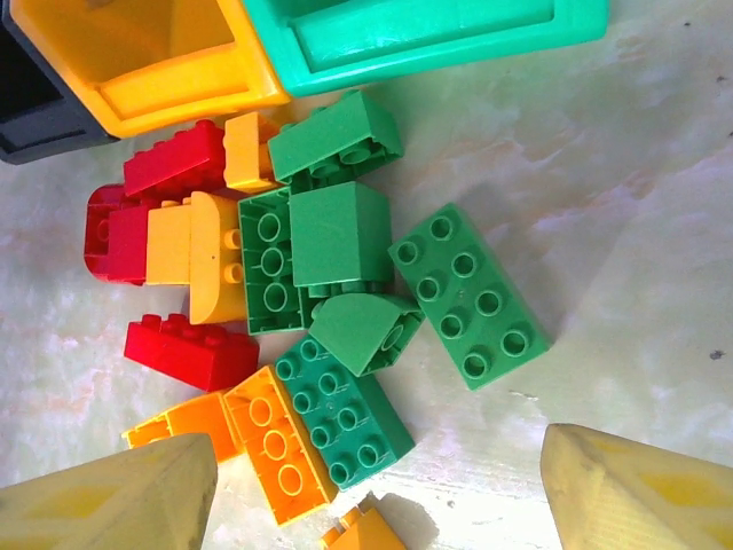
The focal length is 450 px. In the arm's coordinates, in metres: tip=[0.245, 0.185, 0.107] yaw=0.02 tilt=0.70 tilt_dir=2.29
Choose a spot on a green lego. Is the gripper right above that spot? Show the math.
Green lego: pixel (474, 306)
Spot straight below the gripper: (478, 391)
Offset right in the image ≈ 0.000 m
Offset up in the image ≈ 0.031 m
Image right, in the arm's axes = (cos(yaw), sin(yaw)) = (cos(0.02), sin(0.02)) = (1.000, 0.020)
Image up, in the arm's axes = (-sin(yaw), cos(yaw)) = (-0.020, 1.000)
Move = offset right × image right + offset up × image up = 0.000 × (1.000, 0.020) + 0.031 × (-0.020, 1.000) = (-0.001, 0.031) m
New position = tip + move = (0.245, 0.185) + (-0.001, 0.031) = (0.244, 0.216) m
Distance to move = √((-0.001)² + 0.031²) = 0.031 m
Lined up (within 0.02 m)? 0.031 ≥ 0.02, so no
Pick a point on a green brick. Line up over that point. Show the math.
Green brick: pixel (347, 138)
Spot straight below the gripper: (478, 391)
Offset right in the image ≈ -0.043 m
Offset up in the image ≈ 0.098 m
Image right, in the arm's axes = (cos(yaw), sin(yaw)) = (cos(0.02), sin(0.02)) = (1.000, 0.020)
Image up, in the arm's axes = (-sin(yaw), cos(yaw)) = (-0.020, 1.000)
Move = offset right × image right + offset up × image up = -0.043 × (1.000, 0.020) + 0.098 × (-0.020, 1.000) = (-0.045, 0.097) m
New position = tip + move = (0.245, 0.185) + (-0.045, 0.097) = (0.200, 0.282) m
Distance to move = √((-0.045)² + 0.097²) = 0.107 m
Lined up before moving (within 0.02 m)? 0.107 ≥ 0.02, so no
